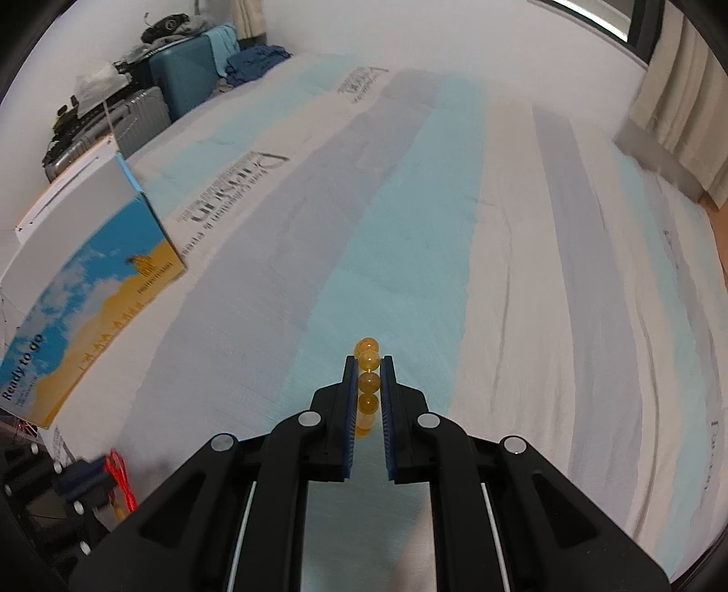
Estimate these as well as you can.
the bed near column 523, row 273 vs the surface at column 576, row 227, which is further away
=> surface at column 576, row 227
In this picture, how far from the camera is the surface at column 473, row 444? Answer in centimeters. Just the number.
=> 7.1
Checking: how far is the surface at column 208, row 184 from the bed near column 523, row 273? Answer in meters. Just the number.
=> 0.498
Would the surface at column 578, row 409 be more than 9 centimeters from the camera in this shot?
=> yes
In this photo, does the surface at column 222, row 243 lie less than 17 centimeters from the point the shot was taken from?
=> no
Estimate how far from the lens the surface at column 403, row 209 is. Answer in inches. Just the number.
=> 14.4
